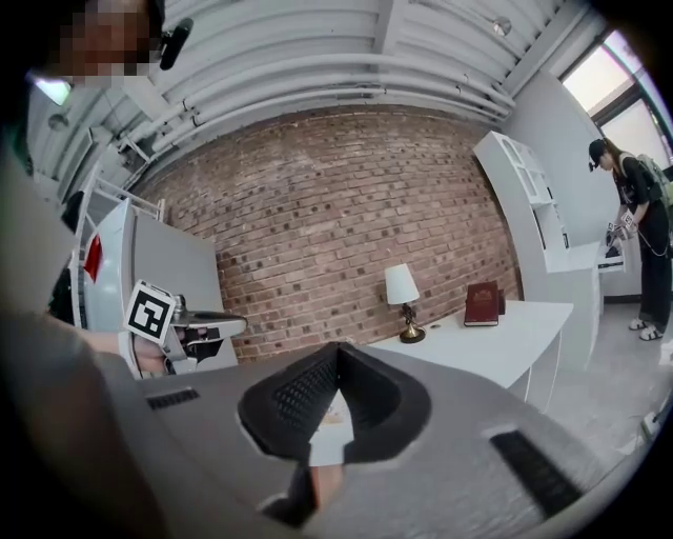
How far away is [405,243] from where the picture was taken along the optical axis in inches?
35.04

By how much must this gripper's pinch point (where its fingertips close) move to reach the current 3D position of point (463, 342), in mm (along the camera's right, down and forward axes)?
(507, 264, 406)

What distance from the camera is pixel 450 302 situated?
2.823 feet

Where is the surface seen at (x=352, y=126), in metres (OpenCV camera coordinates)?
(0.094, -1.056, 0.984)

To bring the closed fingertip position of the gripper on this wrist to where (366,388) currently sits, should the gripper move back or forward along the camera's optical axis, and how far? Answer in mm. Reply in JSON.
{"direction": "back", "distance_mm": 33}

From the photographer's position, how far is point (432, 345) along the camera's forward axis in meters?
0.589

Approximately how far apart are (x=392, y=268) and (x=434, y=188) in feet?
2.349

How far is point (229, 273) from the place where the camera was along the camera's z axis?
2.708ft

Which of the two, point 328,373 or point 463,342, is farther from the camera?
point 463,342

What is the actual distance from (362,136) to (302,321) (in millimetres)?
1315

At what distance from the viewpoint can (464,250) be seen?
0.905m

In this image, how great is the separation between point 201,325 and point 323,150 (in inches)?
45.92

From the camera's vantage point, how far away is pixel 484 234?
92.9 cm

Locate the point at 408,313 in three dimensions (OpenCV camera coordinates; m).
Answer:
(0.337, 0.238, 0.731)

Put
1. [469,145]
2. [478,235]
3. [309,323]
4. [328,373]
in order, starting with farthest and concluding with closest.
1. [469,145]
2. [478,235]
3. [309,323]
4. [328,373]

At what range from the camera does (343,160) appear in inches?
36.98

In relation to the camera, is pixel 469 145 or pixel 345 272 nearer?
pixel 345 272

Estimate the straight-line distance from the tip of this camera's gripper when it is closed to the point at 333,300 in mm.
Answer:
743

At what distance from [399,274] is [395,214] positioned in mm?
408

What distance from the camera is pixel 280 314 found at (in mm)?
815

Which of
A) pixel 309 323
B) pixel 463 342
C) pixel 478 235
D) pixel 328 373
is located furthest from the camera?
pixel 478 235

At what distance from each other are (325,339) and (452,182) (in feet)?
4.537

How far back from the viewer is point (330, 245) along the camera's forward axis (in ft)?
2.853

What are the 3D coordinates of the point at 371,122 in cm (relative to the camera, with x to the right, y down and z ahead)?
(24.9, -113.4, 99.9)

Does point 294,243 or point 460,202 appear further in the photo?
point 460,202

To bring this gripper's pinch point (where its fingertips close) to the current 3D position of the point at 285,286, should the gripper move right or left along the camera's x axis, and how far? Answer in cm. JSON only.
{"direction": "left", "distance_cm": 29.3}

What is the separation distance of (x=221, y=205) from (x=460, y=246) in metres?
1.608
